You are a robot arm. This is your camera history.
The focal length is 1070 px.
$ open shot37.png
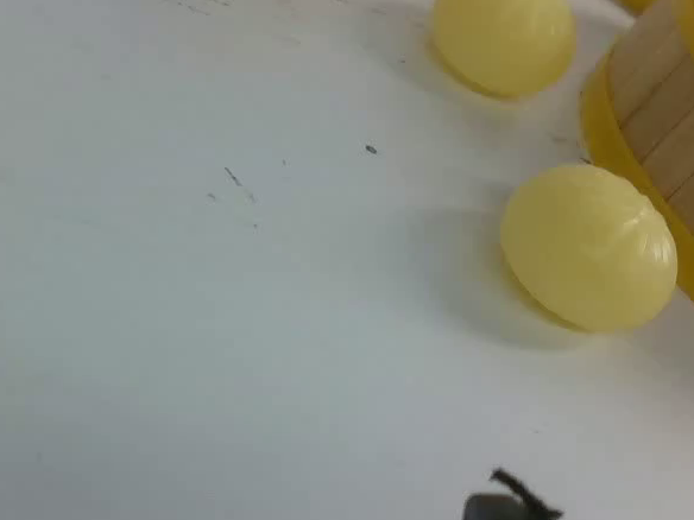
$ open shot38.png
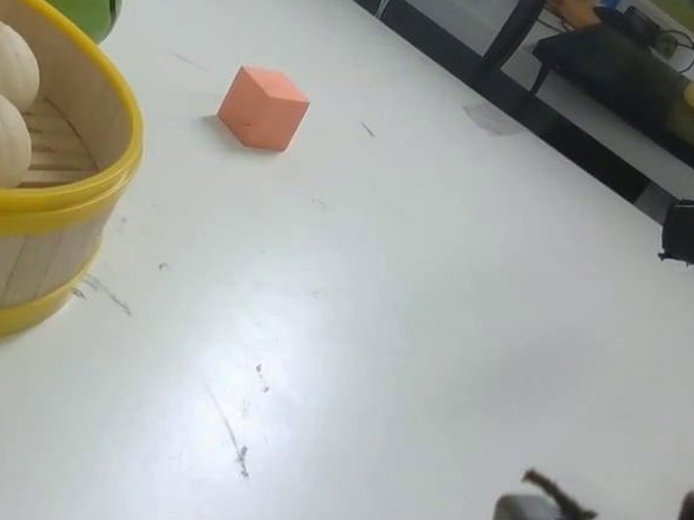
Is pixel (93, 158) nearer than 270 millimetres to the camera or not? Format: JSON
{"answer": false}
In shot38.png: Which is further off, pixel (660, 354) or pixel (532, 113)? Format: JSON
{"answer": "pixel (532, 113)"}
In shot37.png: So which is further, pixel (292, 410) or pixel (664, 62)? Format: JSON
{"answer": "pixel (664, 62)"}
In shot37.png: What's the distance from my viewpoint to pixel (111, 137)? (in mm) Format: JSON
{"answer_mm": 292}
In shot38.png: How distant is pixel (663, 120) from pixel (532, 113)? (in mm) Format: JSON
{"answer_mm": 141}
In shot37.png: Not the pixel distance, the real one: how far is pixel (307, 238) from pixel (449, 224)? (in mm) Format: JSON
{"answer_mm": 59}
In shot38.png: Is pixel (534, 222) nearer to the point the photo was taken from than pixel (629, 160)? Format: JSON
{"answer": true}
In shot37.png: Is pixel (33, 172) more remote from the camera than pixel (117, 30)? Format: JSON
{"answer": false}
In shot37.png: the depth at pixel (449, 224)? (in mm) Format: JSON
{"answer_mm": 345}
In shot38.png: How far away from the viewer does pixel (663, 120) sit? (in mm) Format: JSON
{"answer_mm": 1272}
